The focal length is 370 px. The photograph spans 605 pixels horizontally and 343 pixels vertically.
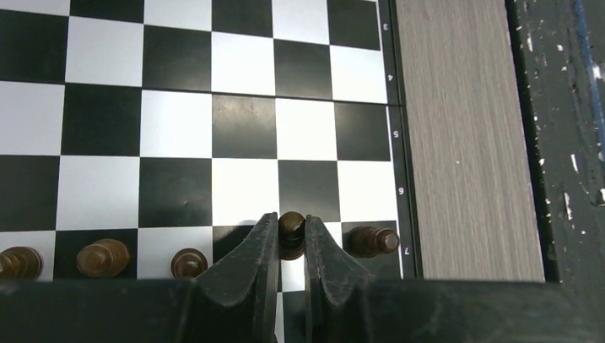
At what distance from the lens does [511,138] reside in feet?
0.819

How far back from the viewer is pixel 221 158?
17.3 cm

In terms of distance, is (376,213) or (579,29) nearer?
(376,213)

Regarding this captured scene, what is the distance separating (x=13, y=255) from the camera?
5.12 inches

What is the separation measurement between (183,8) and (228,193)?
0.311 ft

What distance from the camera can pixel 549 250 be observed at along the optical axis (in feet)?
0.793

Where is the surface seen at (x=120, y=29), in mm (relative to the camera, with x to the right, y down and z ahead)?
(-86, -67, 170)

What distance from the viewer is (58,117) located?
15.5cm

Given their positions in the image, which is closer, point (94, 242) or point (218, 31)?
point (94, 242)

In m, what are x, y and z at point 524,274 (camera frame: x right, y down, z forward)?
(0.141, 0.065, 0.231)

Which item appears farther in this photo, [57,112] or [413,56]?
[413,56]

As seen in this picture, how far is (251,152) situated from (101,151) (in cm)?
6.6

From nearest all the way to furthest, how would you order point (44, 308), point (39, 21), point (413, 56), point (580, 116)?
point (44, 308) < point (39, 21) < point (413, 56) < point (580, 116)

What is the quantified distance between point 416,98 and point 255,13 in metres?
0.111

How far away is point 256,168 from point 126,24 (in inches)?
3.62

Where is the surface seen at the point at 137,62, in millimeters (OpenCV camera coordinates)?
(-77, -51, 170)

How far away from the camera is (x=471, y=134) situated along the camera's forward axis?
0.787 ft

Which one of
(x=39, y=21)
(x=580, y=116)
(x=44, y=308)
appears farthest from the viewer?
(x=580, y=116)

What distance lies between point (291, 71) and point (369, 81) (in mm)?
45

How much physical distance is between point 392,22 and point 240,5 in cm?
9.0

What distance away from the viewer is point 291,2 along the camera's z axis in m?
0.200

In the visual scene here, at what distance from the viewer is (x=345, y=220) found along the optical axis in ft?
0.607

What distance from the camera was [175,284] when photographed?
34 millimetres
